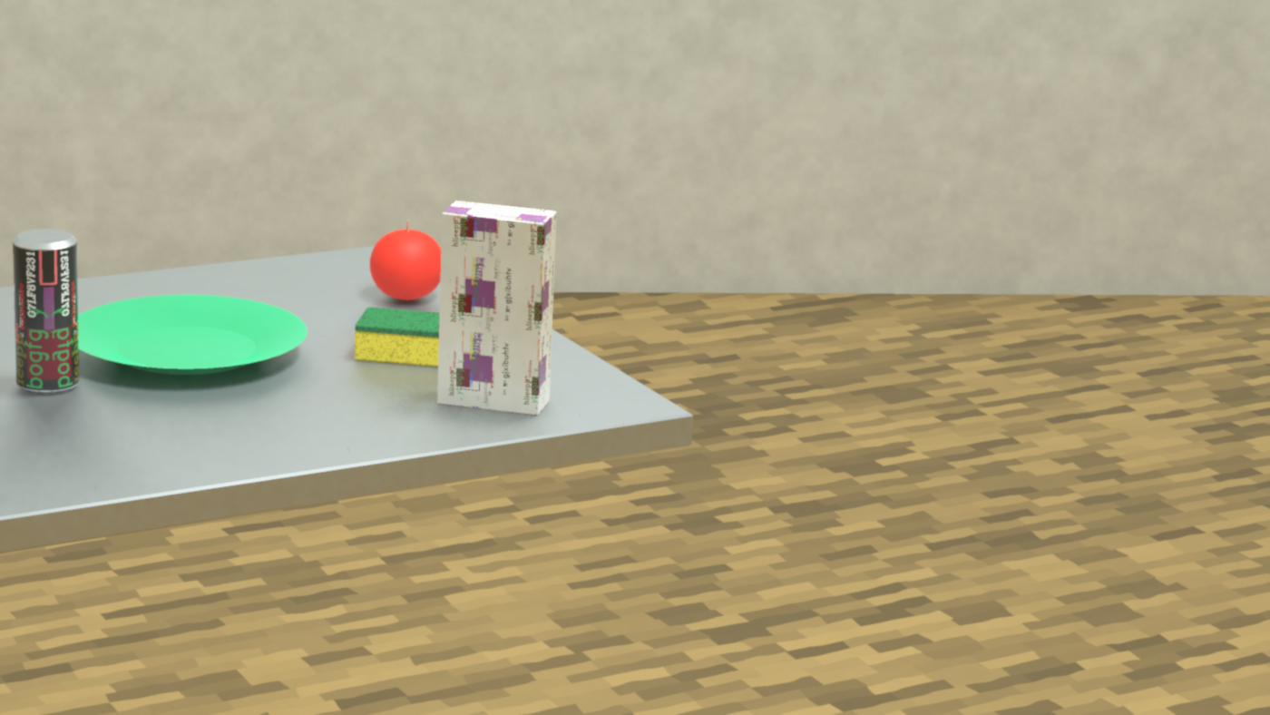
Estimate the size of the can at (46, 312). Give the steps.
Real size ≈ 14.1 cm
Edges: (44, 228), (48, 394)
Size in the image = √((48 − 44)² + (394 − 228)²) = 166 px
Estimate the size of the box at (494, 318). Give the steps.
Real size ≈ 17.6 cm
Edges: (491, 409), (499, 206)
Size in the image = √((499 − 491)² + (409 − 206)²) = 203 px
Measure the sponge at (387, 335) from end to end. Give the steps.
Real size ≈ 7.5 cm
Edges: (355, 333), (438, 339)
Size in the image = √((438 − 355)² + (339 − 333)²) = 83 px
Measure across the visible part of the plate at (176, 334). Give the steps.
Real size ≈ 20.2 cm
Edges: (78, 334), (306, 334)
Size in the image = 306 − 78 = 228 px
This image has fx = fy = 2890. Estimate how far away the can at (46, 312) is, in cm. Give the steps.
Distance from the camera = focal length × real size ÷ size in the image = 2890 × 14.1 ÷ 166 = 245.5 cm
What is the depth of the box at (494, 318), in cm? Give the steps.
Distance from the camera = focal length × real size ÷ size in the image = 2890 × 17.6 ÷ 203 = 250.6 cm
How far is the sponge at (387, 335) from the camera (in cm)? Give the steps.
Distance from the camera = focal length × real size ÷ size in the image = 2890 × 7.5 ÷ 83 = 261.1 cm
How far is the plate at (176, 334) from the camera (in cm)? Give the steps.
Distance from the camera = focal length × real size ÷ size in the image = 2890 × 20.2 ÷ 228 = 256.0 cm
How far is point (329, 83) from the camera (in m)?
5.083
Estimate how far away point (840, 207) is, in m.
5.277
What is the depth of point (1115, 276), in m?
5.388
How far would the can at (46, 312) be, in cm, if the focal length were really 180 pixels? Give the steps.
Distance from the camera = focal length × real size ÷ size in the image = 180 × 14.1 ÷ 166 = 15.3 cm
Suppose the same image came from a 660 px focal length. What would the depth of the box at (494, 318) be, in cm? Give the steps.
Distance from the camera = focal length × real size ÷ size in the image = 660 × 17.6 ÷ 203 = 57.2 cm
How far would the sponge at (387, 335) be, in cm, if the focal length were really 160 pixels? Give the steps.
Distance from the camera = focal length × real size ÷ size in the image = 160 × 7.5 ÷ 83 = 14.5 cm
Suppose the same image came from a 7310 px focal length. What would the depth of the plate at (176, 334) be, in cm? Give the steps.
Distance from the camera = focal length × real size ÷ size in the image = 7310 × 20.2 ÷ 228 = 647.6 cm
